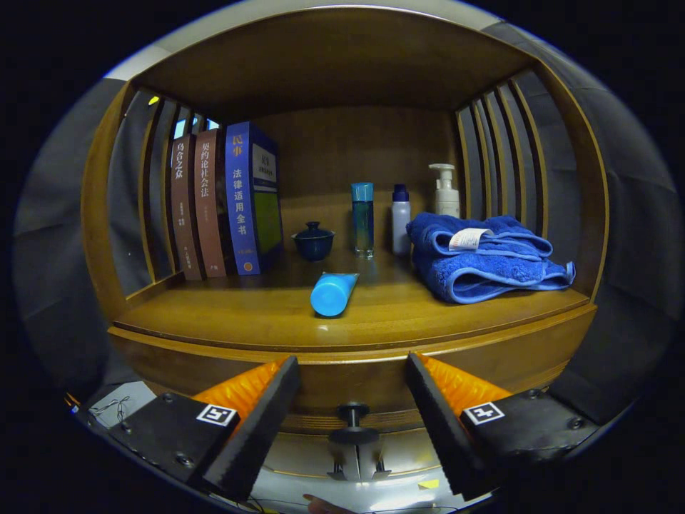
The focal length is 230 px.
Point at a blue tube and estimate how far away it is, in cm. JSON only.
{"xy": [334, 293], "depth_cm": 18.8}
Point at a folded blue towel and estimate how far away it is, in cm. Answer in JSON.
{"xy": [484, 257], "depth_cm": 19.8}
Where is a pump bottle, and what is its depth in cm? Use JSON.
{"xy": [445, 189], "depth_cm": 38.4}
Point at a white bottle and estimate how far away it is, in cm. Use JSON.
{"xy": [399, 218], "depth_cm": 39.2}
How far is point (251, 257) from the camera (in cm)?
32.6
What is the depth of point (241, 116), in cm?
37.3
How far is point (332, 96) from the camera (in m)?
0.350
